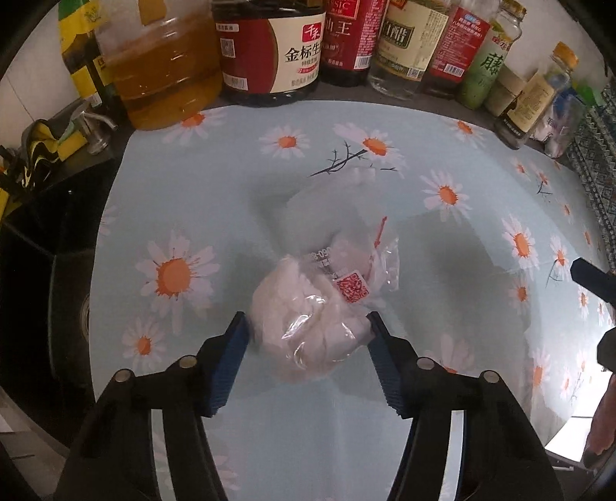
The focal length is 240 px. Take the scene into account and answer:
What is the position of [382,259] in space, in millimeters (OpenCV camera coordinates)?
(39, 1, 122)

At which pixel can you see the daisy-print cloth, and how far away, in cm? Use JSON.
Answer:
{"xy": [443, 270], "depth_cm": 15.2}

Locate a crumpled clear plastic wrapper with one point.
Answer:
[304, 297]

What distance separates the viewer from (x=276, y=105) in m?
0.191

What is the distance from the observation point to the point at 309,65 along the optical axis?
0.530 ft

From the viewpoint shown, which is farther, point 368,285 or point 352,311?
point 368,285

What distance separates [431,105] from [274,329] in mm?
298

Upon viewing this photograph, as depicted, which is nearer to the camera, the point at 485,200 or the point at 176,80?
the point at 176,80

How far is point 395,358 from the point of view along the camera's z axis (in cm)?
7.9

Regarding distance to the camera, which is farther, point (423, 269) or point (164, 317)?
point (423, 269)

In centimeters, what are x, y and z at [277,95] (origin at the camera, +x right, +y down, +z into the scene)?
(-2.9, -14.8, 18.0)

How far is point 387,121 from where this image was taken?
0.197 m

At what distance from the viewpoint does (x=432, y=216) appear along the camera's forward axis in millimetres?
165

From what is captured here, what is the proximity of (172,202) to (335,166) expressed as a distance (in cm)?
12.7

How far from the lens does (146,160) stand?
16.5cm

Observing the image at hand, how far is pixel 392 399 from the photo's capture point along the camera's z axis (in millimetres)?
74

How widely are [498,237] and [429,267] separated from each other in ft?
0.306

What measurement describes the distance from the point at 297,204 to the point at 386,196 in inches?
2.63

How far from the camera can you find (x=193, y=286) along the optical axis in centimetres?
13.7
